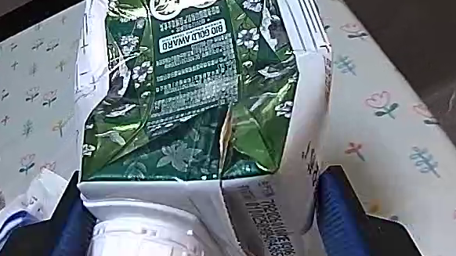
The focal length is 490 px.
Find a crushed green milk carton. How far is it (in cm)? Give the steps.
Location: (204, 66)
Edge pixels: (76, 104), (326, 112)
Apparent size = sqrt((326 - 76)**2 + (112 - 104)**2) = 250 px
Real size ~ 6.4 cm
Depth = focal length * real size / apparent size = 490 * 6.4 / 250 = 12.5 cm
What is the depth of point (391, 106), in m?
0.28
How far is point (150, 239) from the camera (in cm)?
9.6
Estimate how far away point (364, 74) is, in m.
0.31
